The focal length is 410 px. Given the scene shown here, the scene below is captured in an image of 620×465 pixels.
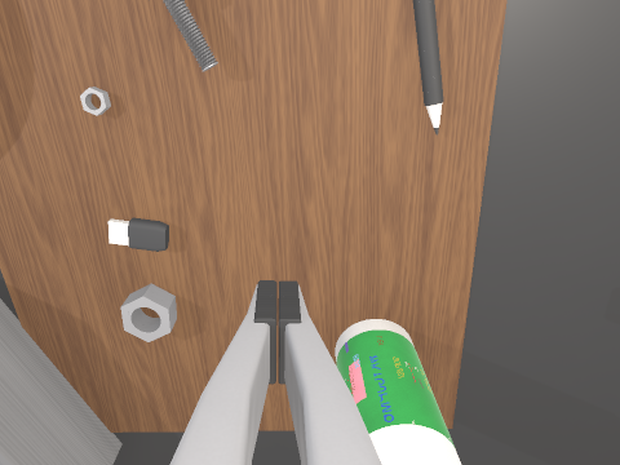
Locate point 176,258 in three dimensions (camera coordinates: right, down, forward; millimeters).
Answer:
(-108, 21, 324)

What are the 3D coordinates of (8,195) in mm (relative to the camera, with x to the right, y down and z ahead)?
(-232, -29, 299)

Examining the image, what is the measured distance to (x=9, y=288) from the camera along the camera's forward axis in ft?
1.086

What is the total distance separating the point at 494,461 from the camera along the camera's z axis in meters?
0.421

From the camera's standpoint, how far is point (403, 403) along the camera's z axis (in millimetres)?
266

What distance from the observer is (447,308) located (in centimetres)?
34.8

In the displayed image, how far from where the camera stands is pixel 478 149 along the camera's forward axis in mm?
298

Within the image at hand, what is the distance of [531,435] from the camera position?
0.408m

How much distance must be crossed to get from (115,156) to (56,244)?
9.4 cm

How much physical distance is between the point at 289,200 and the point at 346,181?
0.044 meters

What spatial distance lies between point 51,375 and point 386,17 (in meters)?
0.397

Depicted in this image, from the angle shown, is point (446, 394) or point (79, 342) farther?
point (446, 394)

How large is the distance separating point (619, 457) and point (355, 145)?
0.401 m

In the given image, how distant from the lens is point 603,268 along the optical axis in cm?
33.9

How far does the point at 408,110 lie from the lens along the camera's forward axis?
0.286m

